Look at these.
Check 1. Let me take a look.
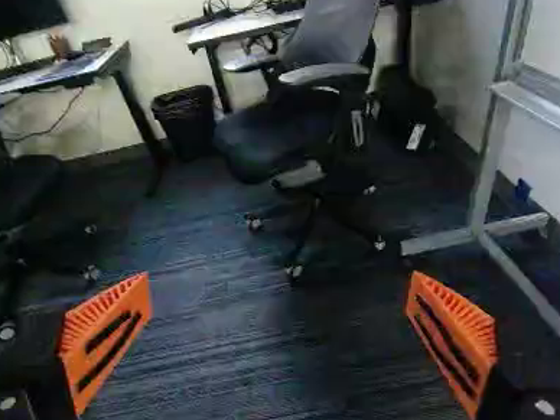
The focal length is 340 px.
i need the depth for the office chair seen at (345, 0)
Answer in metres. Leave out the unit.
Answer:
1.06
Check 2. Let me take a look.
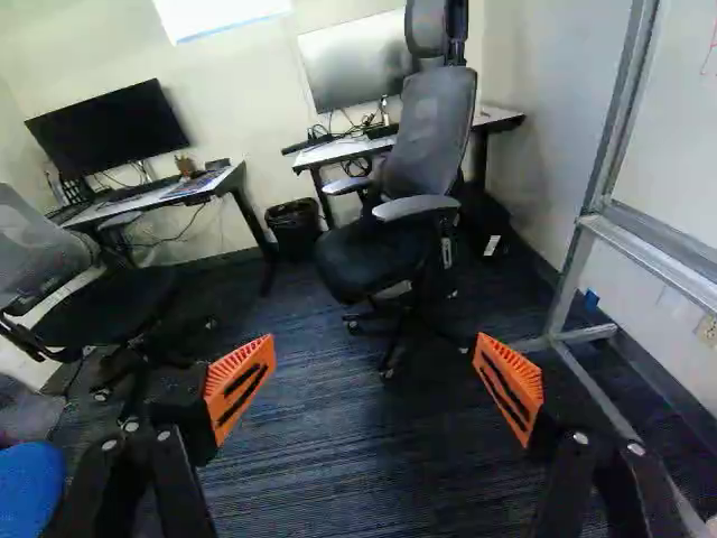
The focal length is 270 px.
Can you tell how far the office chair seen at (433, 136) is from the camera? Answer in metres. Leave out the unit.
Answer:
0.88
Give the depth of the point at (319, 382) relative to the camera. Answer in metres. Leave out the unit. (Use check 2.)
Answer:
1.24
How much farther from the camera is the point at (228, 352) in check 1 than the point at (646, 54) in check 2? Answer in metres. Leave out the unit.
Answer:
0.68
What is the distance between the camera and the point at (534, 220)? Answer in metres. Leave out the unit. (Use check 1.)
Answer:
1.27
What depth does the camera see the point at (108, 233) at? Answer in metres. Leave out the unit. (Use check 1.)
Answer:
1.82
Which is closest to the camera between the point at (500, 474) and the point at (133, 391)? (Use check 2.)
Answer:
point at (500, 474)
